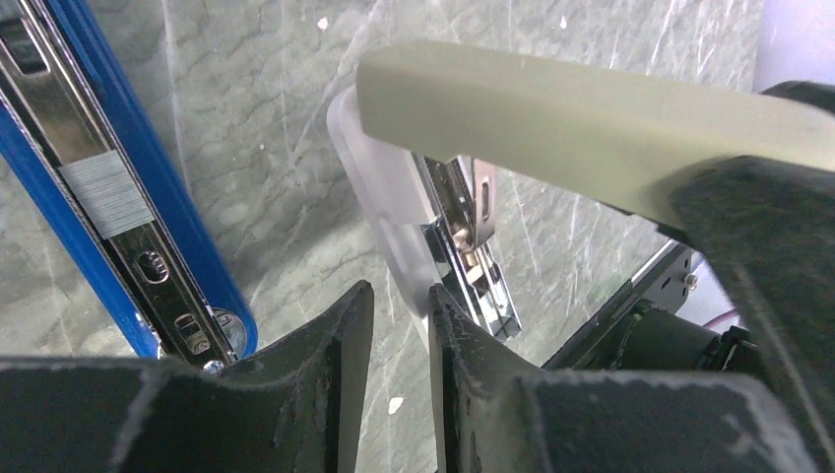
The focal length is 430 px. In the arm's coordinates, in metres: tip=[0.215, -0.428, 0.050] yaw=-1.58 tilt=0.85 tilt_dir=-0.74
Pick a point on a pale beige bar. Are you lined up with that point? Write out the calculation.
Pale beige bar: pixel (592, 128)
Where the gripper would land, going straight down: (399, 288)
Gap right in the image: about -0.008 m, after correcting for the viewing angle (in raw pixels, the point is right of the landing spot)
Gap up in the image: about 0.057 m
Image right, in the arm's axes = (cos(yaw), sin(yaw)) = (cos(-1.58), sin(-1.58)) = (-0.009, -1.000)
Image up, in the arm's axes = (-sin(yaw), cos(yaw)) = (1.000, -0.009)
Move = gap right * image right + gap up * image up = -0.008 * (-0.009, -1.000) + 0.057 * (1.000, -0.009) = (0.057, 0.007) m
Target = tip + move = (0.215, -0.428) + (0.057, 0.007) = (0.272, -0.421) m
Distance to move = sqrt(0.057^2 + 0.007^2) = 0.057 m
Lined up (within 0.02 m)? 0.057 >= 0.02, so no
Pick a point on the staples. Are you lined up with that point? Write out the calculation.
Staples: pixel (103, 194)
Where the gripper would land, going straight down: (399, 288)
Gap right in the image: about -0.078 m
Gap up in the image: about 0.039 m
Image right, in the arm's axes = (cos(yaw), sin(yaw)) = (cos(-1.58), sin(-1.58)) = (-0.009, -1.000)
Image up, in the arm's axes = (-sin(yaw), cos(yaw)) = (1.000, -0.009)
Move = gap right * image right + gap up * image up = -0.078 * (-0.009, -1.000) + 0.039 * (1.000, -0.009) = (0.040, 0.078) m
Target = tip + move = (0.215, -0.428) + (0.040, 0.078) = (0.255, -0.350) m
Distance to move = sqrt(0.040^2 + 0.078^2) = 0.088 m
Lined up (within 0.02 m)? 0.088 >= 0.02, so no
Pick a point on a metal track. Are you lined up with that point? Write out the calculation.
Metal track: pixel (471, 246)
Where the gripper would land, going straight down: (399, 288)
Gap right in the image: about 0.016 m
Gap up in the image: about 0.017 m
Image right, in the arm's axes = (cos(yaw), sin(yaw)) = (cos(-1.58), sin(-1.58)) = (-0.009, -1.000)
Image up, in the arm's axes = (-sin(yaw), cos(yaw)) = (1.000, -0.009)
Move = gap right * image right + gap up * image up = 0.016 * (-0.009, -1.000) + 0.017 * (1.000, -0.009) = (0.017, -0.016) m
Target = tip + move = (0.215, -0.428) + (0.017, -0.016) = (0.232, -0.444) m
Distance to move = sqrt(0.017^2 + (-0.016)^2) = 0.023 m
Lined up (within 0.02 m)? 0.023 >= 0.02, so no
